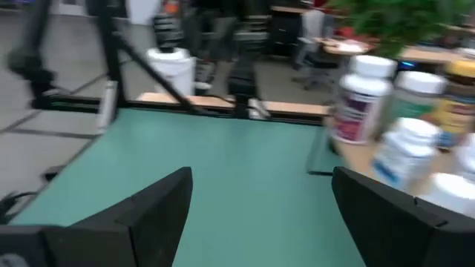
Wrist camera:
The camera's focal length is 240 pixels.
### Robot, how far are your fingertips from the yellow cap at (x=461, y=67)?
39.7cm

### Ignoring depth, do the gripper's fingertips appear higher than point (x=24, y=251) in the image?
yes

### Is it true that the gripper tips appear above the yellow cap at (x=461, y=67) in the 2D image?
no

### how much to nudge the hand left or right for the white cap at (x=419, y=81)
right: 24.3cm

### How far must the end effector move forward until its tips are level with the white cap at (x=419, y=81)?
24.3cm

